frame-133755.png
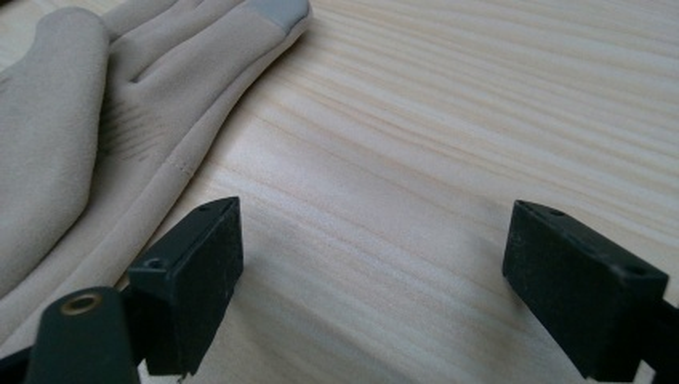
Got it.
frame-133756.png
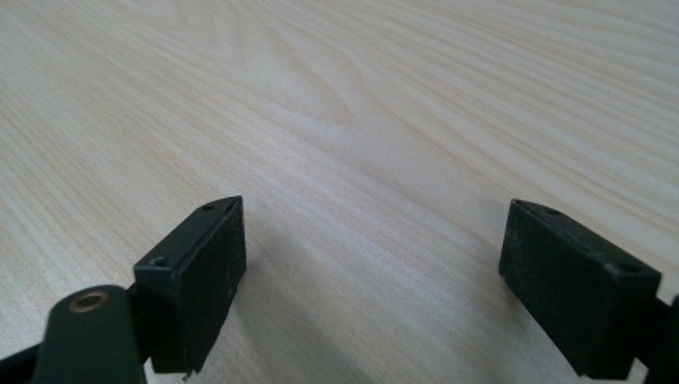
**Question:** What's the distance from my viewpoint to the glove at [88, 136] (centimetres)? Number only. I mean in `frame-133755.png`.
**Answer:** 11.1

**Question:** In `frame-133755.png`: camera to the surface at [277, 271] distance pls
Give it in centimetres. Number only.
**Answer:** 10.5

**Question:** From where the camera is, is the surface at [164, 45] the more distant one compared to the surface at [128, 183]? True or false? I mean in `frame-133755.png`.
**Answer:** true

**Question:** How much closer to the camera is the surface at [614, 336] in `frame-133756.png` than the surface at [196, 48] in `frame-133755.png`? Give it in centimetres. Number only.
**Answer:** 7.3

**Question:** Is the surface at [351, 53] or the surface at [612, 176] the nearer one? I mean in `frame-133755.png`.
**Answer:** surface at [612, 176]

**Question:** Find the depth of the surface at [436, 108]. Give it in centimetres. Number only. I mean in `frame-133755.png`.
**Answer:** 13.6

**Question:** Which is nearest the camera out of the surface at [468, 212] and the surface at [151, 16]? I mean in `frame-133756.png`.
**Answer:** surface at [468, 212]

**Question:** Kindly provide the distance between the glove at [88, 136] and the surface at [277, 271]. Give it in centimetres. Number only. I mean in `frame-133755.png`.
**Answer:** 7.5

